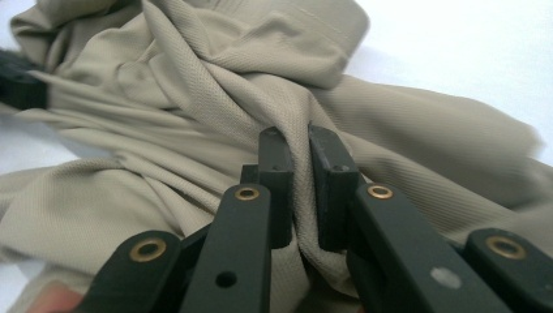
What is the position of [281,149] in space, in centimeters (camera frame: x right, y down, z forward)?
(0.2, -0.2, 9.2)

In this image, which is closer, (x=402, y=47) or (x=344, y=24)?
(x=344, y=24)

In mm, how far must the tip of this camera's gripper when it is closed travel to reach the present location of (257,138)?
22

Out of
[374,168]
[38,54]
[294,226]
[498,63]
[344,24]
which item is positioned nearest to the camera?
[294,226]

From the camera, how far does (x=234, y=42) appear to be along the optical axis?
13.2cm

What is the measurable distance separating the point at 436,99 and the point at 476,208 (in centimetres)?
4.6

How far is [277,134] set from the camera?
0.104 meters

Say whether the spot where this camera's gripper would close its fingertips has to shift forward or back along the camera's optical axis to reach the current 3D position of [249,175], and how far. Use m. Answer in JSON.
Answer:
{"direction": "back", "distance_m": 0.020}

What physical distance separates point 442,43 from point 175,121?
0.169 meters

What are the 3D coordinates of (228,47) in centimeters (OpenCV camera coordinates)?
(-2.1, -4.9, 12.7)

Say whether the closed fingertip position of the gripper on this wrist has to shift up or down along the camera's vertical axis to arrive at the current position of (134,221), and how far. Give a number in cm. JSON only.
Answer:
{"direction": "down", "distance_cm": 2.1}

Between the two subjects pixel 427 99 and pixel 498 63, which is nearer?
pixel 427 99

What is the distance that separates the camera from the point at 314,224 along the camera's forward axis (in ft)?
0.291

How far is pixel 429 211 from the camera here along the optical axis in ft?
0.337

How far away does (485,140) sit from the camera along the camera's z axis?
0.100 meters

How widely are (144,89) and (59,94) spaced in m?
0.064

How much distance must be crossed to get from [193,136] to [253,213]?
8.2 cm

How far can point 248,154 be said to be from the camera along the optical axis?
12.7 cm

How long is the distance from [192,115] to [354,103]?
0.240 ft

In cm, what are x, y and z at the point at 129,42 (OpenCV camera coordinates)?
(-9.4, -7.3, 18.1)

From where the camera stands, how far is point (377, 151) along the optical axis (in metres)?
0.112

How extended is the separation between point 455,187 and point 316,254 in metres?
0.057

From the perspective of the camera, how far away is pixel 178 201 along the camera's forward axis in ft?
0.389

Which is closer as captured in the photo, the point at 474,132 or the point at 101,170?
the point at 474,132

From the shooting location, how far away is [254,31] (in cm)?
13.0

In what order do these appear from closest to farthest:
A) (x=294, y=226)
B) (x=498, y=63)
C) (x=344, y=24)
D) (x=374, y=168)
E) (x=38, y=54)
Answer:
(x=294, y=226), (x=374, y=168), (x=344, y=24), (x=498, y=63), (x=38, y=54)

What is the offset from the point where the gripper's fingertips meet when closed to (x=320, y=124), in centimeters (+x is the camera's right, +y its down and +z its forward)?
(1.0, -2.0, 0.7)
